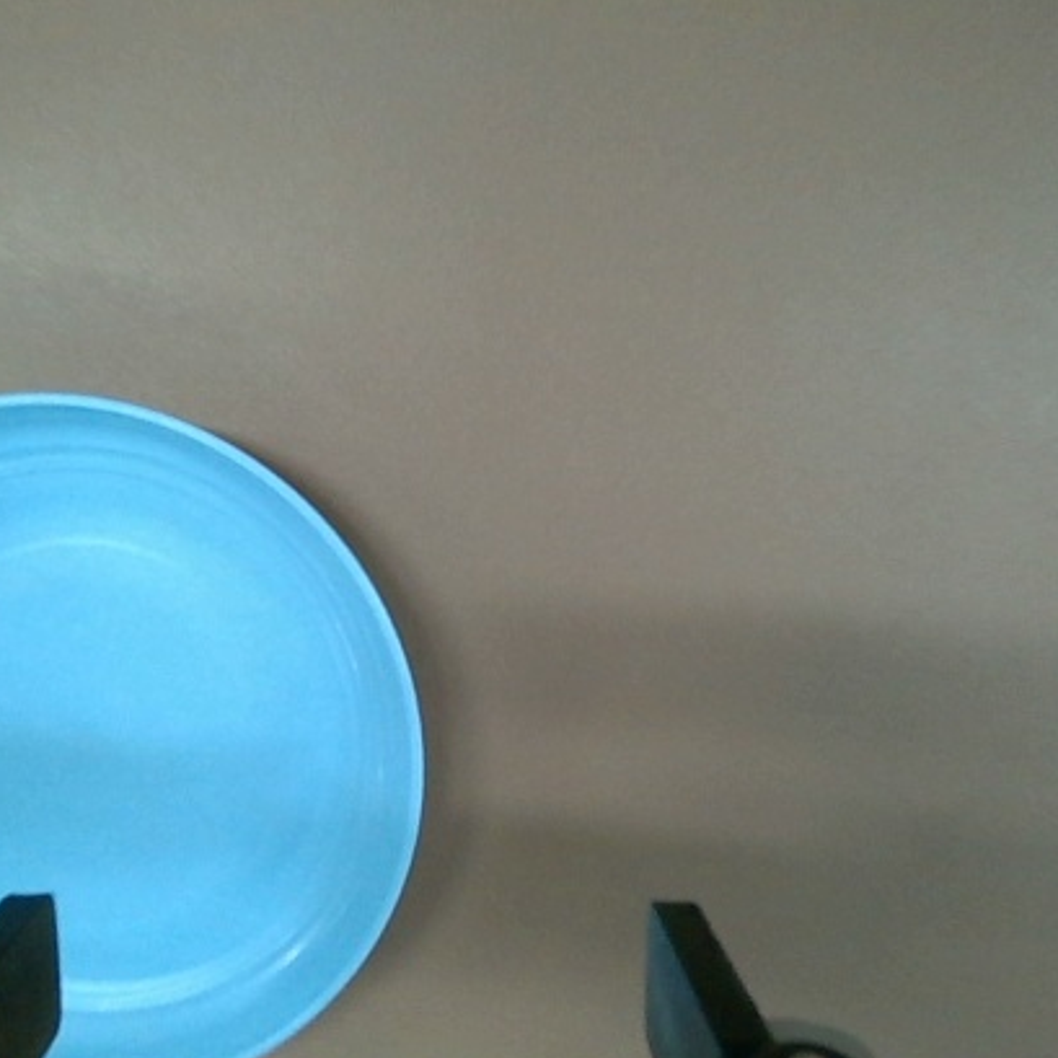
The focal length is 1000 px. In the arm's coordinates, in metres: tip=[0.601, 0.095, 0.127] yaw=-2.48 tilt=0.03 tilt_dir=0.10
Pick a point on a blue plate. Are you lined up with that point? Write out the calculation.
Blue plate: pixel (45, 645)
Spot straight below the gripper: (396, 740)
Offset right in the image ≈ -0.101 m
Offset up in the image ≈ 0.025 m
Image right, in the arm's axes = (cos(yaw), sin(yaw)) = (cos(-2.48), sin(-2.48)) = (-0.789, -0.614)
Image up, in the arm's axes = (-sin(yaw), cos(yaw)) = (0.614, -0.789)
Move = offset right × image right + offset up × image up = -0.101 × (-0.789, -0.614) + 0.025 × (0.614, -0.789) = (0.095, 0.042) m
Goal = tip + move = (0.601, 0.095) + (0.095, 0.042) = (0.696, 0.137) m
Distance to move = √(0.095² + 0.042²) = 0.104 m
Lined up (within 0.02 m)? 0.104 ≥ 0.02, so no
